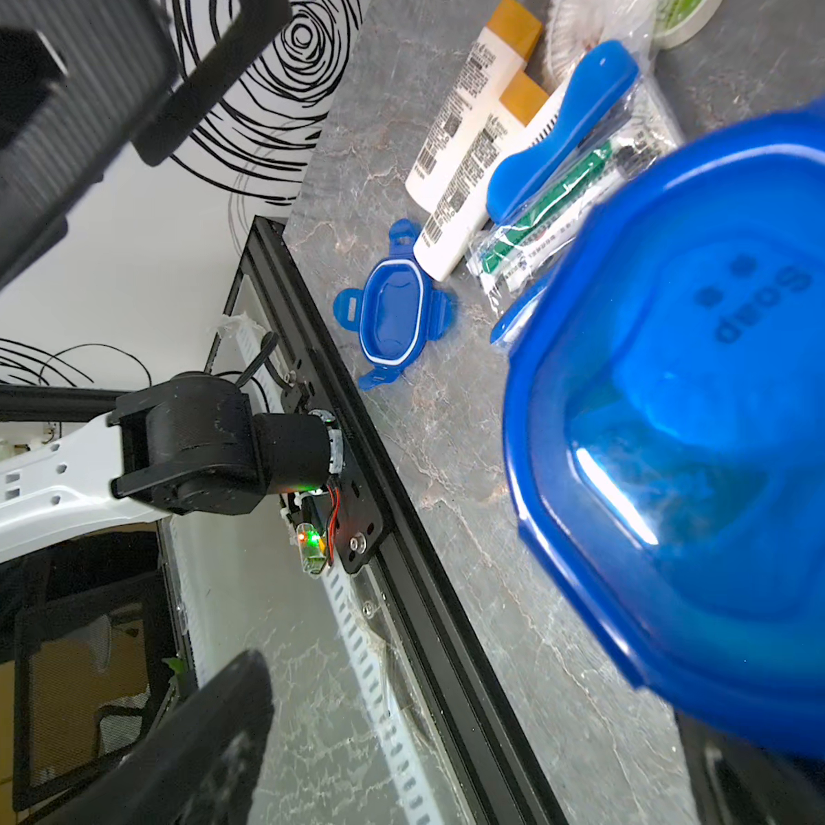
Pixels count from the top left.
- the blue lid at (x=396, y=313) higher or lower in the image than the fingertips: higher
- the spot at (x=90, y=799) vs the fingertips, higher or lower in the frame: lower
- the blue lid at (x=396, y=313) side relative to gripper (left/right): left
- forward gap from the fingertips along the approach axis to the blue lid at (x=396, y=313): 293 millimetres
